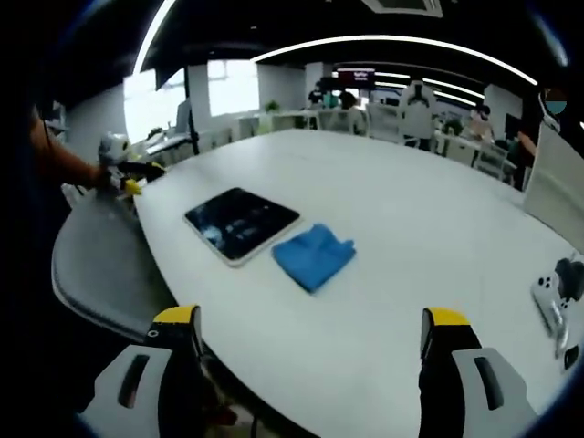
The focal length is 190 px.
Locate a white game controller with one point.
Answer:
(550, 304)

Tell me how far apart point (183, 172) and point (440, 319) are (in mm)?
852

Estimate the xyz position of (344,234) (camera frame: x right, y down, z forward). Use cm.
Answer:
(6.8, 1.7, 31.7)

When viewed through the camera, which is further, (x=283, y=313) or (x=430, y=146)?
(x=430, y=146)

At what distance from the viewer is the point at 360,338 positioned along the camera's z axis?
173mm

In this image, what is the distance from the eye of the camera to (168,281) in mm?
231

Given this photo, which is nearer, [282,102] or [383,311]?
[383,311]

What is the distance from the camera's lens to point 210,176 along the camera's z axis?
576mm

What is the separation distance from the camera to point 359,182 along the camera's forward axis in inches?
19.36

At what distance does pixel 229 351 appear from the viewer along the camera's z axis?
16.0 centimetres

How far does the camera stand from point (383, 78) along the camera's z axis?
15.385ft

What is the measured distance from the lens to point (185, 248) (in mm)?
293

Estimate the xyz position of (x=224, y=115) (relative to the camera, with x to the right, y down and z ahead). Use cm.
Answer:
(-212.1, -292.8, 429.1)

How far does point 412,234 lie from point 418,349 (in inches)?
8.25

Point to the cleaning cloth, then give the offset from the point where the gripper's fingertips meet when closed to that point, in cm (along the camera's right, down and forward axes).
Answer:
(314, 256), offset (0.4, -1.0, 13.5)

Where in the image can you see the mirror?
(240, 224)

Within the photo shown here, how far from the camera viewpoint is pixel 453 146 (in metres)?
1.901

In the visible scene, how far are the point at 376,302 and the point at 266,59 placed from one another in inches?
257.02

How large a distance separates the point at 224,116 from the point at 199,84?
48.50 inches

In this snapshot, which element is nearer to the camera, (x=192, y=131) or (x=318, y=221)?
(x=318, y=221)
